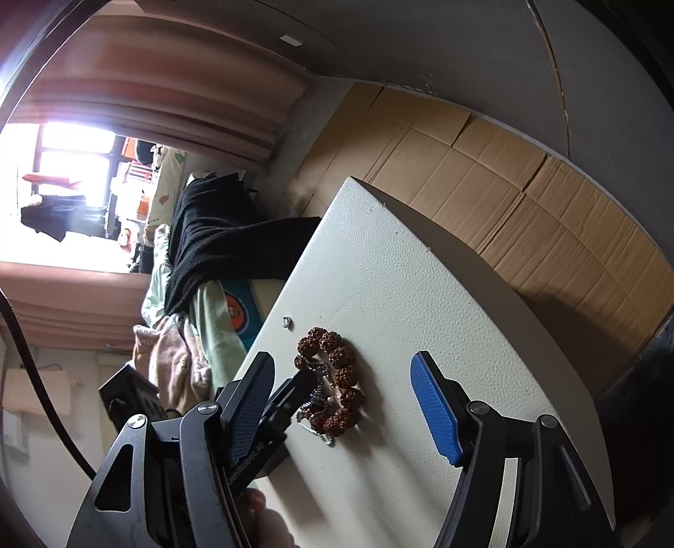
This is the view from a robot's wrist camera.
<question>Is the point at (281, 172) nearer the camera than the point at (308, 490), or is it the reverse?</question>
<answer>That's the point at (308, 490).</answer>
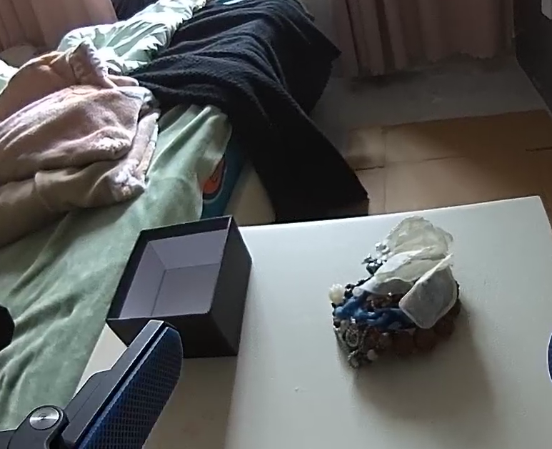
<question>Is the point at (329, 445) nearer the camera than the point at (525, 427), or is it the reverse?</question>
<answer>That's the point at (525, 427).</answer>
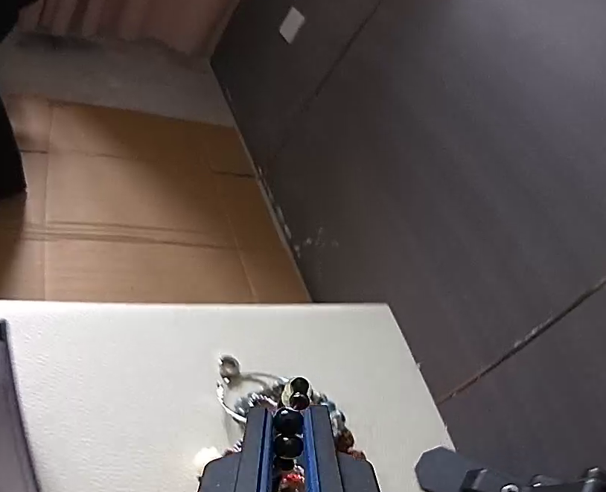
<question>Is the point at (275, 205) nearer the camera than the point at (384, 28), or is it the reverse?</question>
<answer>That's the point at (384, 28).</answer>
